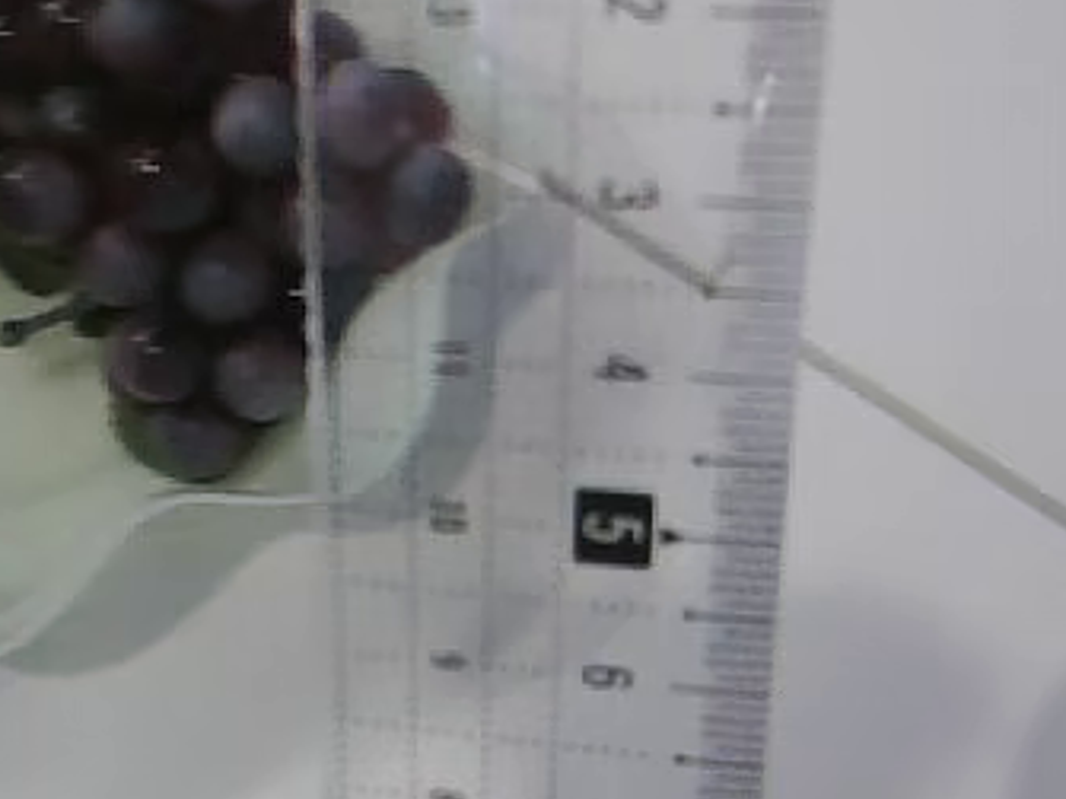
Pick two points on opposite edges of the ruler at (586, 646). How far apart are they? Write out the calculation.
Real size ~ 2.9 cm
Endpoints: (333, 631), (771, 658)
Apparent size = sqrt((771 - 333)**2 + (658 - 631)**2) = 439 px
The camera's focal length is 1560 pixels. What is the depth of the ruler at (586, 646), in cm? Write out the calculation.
Distance = focal length * real size / apparent size = 1560 * 2.9 / 439 = 10.3 cm
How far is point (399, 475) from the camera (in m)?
0.101
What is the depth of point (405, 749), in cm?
10.7
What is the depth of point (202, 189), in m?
0.279
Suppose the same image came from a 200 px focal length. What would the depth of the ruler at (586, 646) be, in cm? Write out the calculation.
Distance = focal length * real size / apparent size = 200 * 2.9 / 439 = 1.3 cm
